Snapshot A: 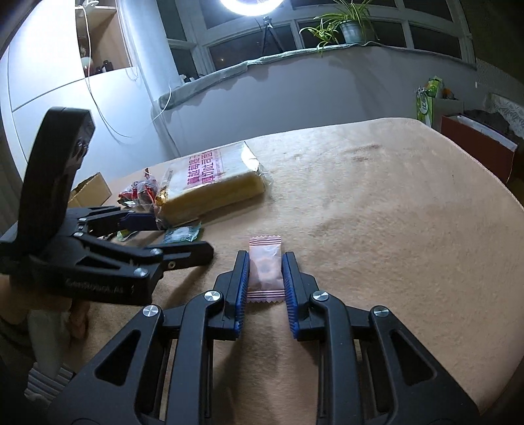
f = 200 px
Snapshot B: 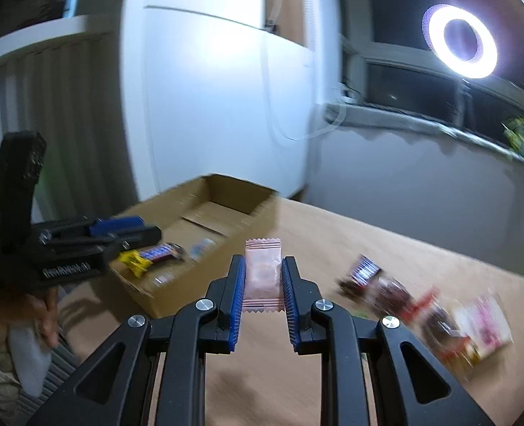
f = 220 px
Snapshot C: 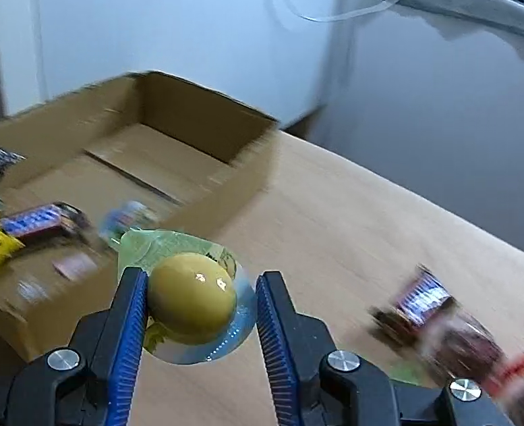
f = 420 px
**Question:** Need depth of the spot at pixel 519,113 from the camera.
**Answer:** 63 centimetres

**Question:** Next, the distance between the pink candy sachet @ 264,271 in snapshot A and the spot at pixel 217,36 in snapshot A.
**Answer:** 165 centimetres

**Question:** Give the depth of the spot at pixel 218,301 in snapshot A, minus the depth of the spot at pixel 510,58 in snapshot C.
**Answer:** -53 centimetres

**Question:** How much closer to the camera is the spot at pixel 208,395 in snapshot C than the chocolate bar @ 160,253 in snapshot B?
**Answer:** 6 centimetres

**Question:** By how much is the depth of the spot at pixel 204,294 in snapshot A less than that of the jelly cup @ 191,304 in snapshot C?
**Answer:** 3 centimetres

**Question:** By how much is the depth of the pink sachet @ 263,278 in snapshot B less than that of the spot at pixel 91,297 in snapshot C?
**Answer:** 7 centimetres

